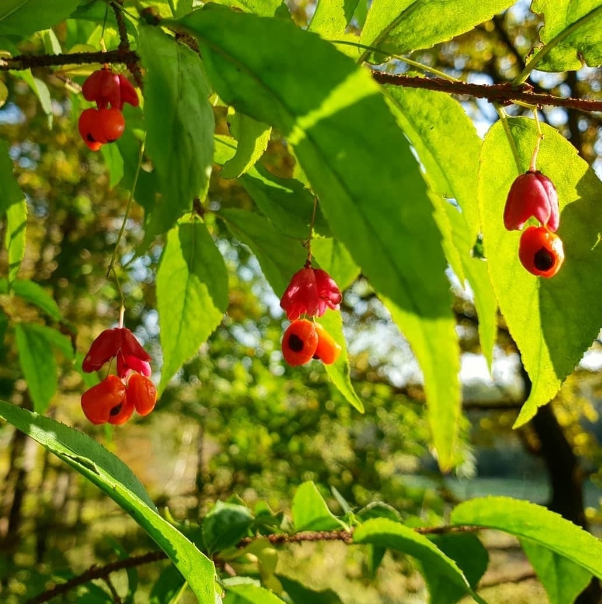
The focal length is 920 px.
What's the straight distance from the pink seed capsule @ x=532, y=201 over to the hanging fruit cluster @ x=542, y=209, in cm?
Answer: 0.2 cm
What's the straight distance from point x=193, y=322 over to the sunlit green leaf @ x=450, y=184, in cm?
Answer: 6.5 cm
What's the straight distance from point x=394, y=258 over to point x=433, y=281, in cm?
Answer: 0.6 cm
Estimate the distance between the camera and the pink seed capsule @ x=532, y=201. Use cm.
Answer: 15.8 cm
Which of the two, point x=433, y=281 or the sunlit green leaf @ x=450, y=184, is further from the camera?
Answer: the sunlit green leaf @ x=450, y=184
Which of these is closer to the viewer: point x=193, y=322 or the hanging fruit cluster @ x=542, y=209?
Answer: the hanging fruit cluster @ x=542, y=209
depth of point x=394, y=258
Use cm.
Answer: 11.8 cm
